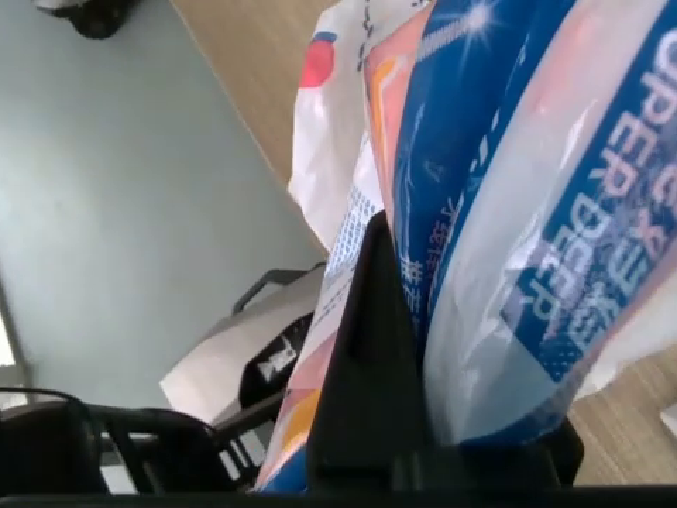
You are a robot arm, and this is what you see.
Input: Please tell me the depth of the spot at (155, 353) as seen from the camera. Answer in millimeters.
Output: 1374 mm
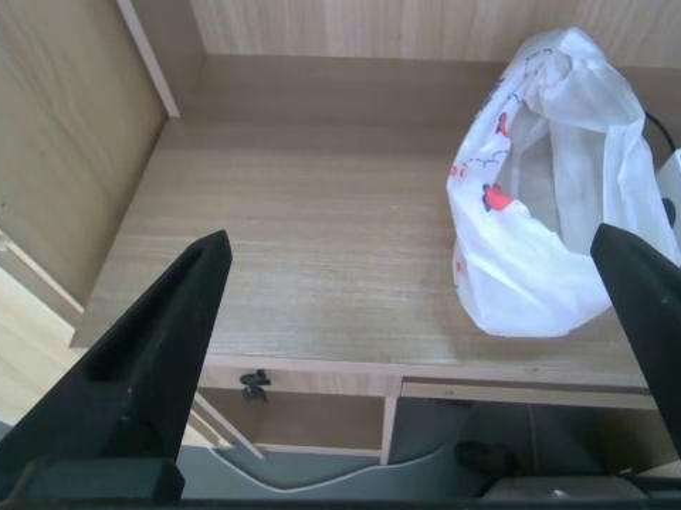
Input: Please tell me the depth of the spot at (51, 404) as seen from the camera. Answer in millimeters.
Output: 77 mm
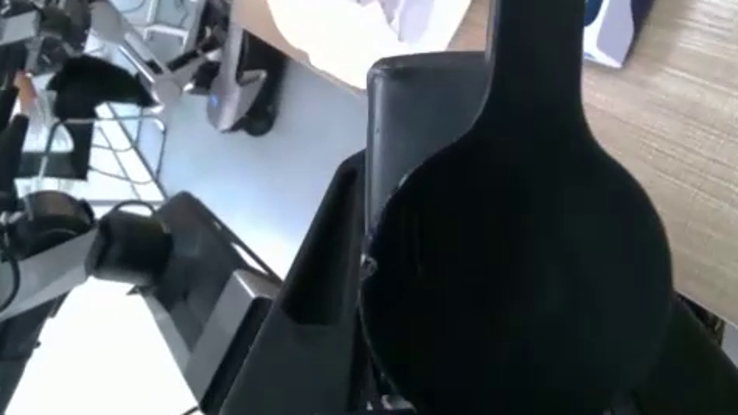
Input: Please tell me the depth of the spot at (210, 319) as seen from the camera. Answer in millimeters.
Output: 538 mm
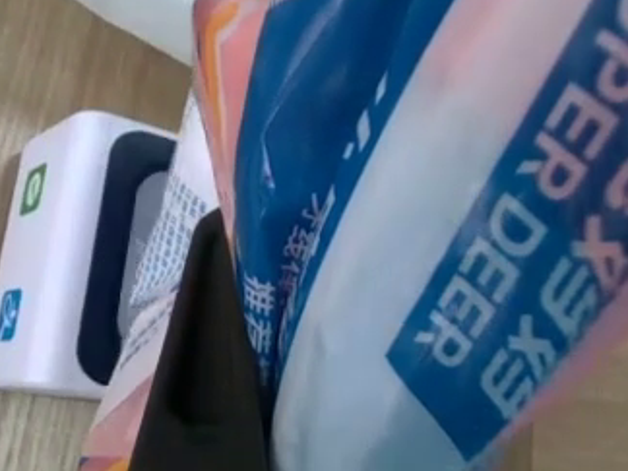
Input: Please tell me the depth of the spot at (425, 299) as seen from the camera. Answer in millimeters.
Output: 57 mm
